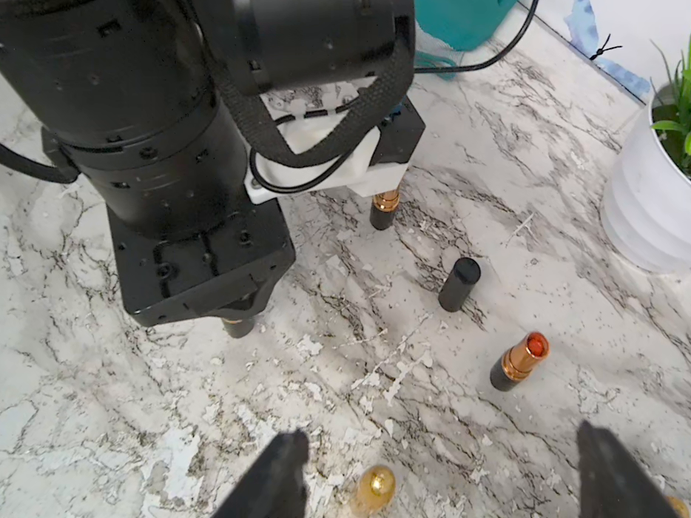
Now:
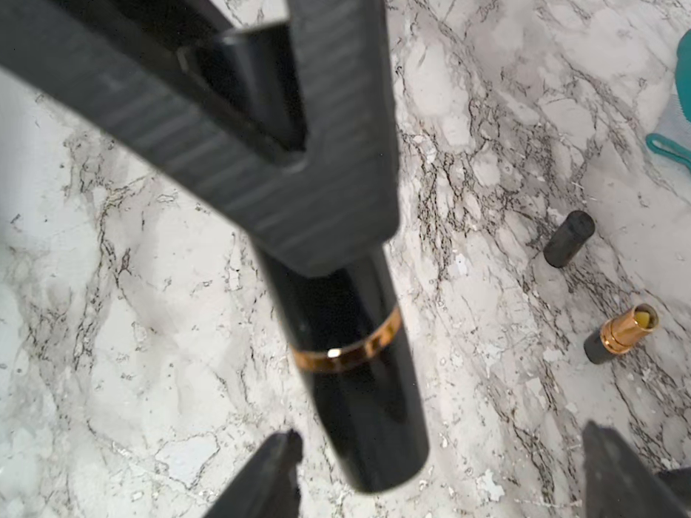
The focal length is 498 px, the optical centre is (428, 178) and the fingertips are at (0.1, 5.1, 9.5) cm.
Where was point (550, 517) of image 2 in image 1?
[363, 349]
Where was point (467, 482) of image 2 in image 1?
[289, 350]
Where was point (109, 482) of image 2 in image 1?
out of view
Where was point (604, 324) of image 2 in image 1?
[377, 196]
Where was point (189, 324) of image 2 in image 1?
out of view
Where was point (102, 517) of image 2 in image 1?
out of view
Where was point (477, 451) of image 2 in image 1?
[293, 324]
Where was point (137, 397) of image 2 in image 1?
out of view
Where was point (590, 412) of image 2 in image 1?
[383, 266]
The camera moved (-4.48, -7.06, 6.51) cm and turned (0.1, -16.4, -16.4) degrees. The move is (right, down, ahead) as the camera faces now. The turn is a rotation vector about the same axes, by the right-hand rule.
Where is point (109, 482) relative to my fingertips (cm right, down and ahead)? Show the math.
In image 1: out of view, so can't triangulate
Estimated depth ≈ 25.8 cm
Right of the camera ≈ -16.6 cm
Down from the camera ≈ 14.7 cm
From the fingertips = (right, down, depth) - fingertips = (-16.6, 14.7, 25.8) - (0.1, 5.1, 9.5) = (-16.7, 9.6, 16.3) cm
Between the fingers? no
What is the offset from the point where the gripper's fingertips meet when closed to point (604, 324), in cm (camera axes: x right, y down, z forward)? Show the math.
In image 1: (377, 196)
Lens distortion: small
With the camera's turn undone = (377, 196) rotated by (-0.1, 16.4, 16.4) degrees = (516, 202)
Shift in y = 202 - 324 = -122 px
Pixels from centre = 202 - 178 = 24 px
Depth = (focal length × move down - pixels from centre × move ahead) / shift = (498 × (-7.06) - 24 × 6.51) / (-122) = (-3515.88 - 156.24) / (-122) = -3672.12 / (-122) = 30.1 cm
Right of the camera ≈ 10.7 cm
Down from the camera ≈ 8.2 cm
From the fingertips = (right, down, depth) - fingertips = (10.7, 8.2, 30.1) - (0.1, 5.1, 9.5) = (10.6, 3.1, 20.6) cm
Between the fingers? no
